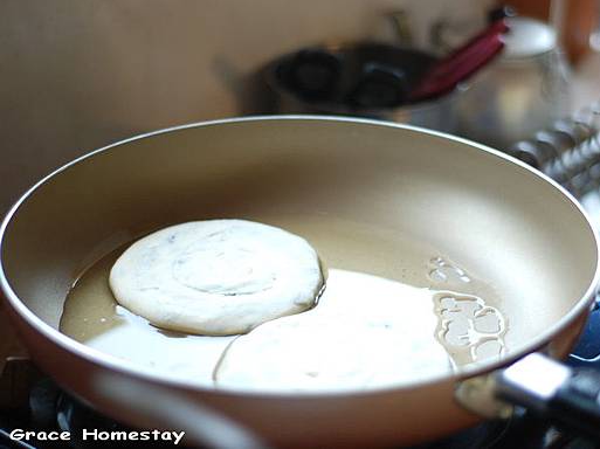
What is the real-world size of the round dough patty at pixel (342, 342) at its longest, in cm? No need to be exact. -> 12cm
